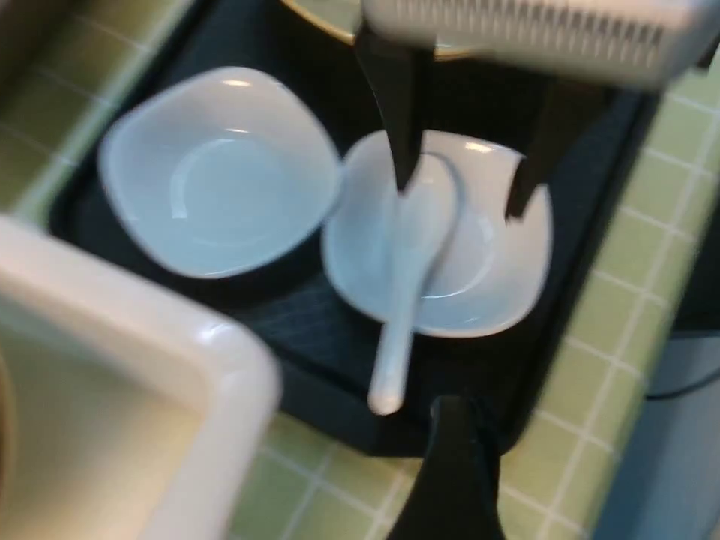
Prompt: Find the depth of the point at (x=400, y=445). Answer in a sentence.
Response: The distance between the camera and the point at (x=400, y=445) comes out to 13.9 inches.

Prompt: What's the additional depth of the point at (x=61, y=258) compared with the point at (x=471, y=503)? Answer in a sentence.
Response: The range offset of the point at (x=61, y=258) beyond the point at (x=471, y=503) is 7.1 inches.

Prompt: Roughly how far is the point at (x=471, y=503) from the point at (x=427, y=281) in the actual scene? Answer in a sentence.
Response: Between the point at (x=471, y=503) and the point at (x=427, y=281), the distance is 12.2 inches.

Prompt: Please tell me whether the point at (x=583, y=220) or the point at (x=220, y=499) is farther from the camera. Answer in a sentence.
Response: Of the point at (x=583, y=220) and the point at (x=220, y=499), the one sitting further away is the point at (x=583, y=220).

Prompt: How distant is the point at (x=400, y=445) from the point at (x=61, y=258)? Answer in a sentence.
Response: A string stretched from the point at (x=61, y=258) to the point at (x=400, y=445) would measure 7.5 inches.

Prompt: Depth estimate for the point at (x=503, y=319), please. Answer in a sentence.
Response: The camera sees the point at (x=503, y=319) at a depth of 14.7 inches.

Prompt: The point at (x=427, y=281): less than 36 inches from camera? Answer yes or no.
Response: Yes

